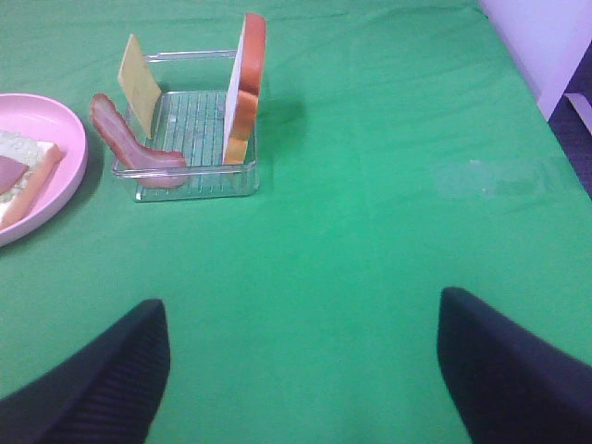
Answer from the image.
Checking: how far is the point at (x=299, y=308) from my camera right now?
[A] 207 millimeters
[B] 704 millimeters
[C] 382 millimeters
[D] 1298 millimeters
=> [C]
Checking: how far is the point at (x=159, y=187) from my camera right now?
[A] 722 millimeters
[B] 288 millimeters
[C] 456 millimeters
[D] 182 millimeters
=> [C]
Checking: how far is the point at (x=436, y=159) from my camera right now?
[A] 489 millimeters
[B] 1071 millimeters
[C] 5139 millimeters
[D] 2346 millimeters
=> [A]
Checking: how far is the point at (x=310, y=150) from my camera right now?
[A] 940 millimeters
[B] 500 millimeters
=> [B]
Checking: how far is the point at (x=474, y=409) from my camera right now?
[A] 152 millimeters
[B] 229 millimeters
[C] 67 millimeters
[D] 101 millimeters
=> [D]
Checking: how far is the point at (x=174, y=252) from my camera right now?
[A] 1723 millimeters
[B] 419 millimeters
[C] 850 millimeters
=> [B]
